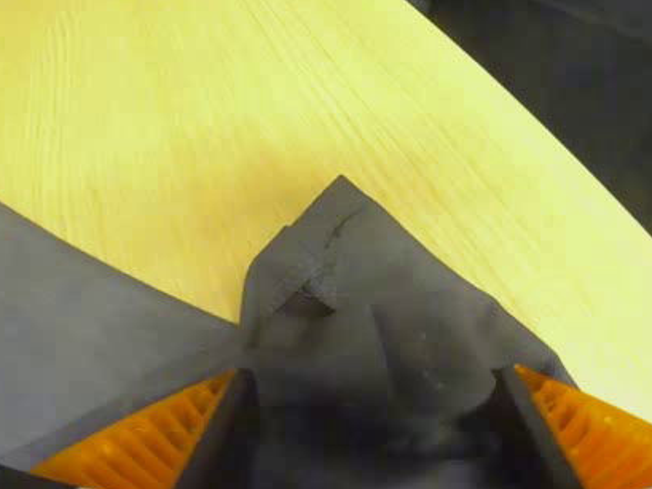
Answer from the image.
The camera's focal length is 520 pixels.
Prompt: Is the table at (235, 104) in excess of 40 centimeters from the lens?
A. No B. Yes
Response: A.

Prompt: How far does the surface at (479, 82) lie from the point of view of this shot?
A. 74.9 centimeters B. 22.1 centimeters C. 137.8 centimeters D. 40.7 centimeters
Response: B.

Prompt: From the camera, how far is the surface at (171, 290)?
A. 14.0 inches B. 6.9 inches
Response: B.

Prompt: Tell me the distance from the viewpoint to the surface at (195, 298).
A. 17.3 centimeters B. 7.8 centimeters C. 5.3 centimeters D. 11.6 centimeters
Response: A.

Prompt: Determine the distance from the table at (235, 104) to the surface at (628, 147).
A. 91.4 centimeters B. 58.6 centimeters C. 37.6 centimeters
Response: C.

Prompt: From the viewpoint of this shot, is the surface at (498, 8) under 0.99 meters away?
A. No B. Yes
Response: B.

